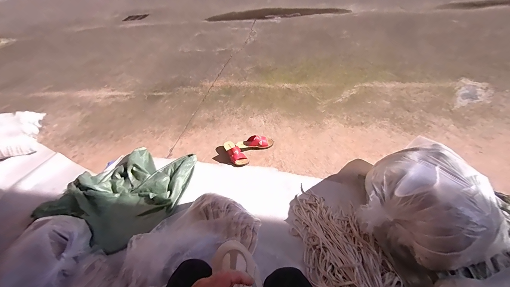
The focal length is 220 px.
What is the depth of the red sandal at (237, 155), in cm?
135.9
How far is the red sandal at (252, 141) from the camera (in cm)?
141.9
